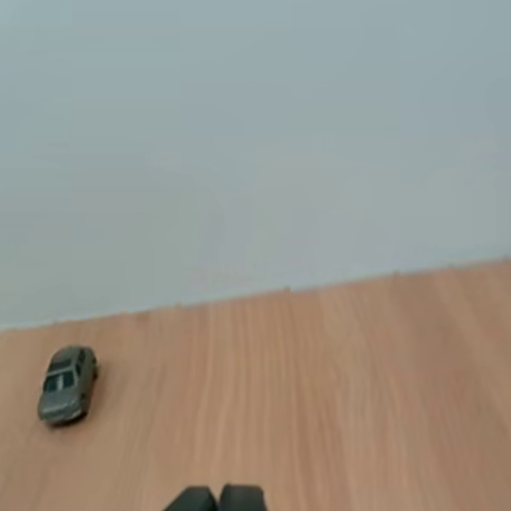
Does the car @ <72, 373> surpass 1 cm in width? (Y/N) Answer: Y
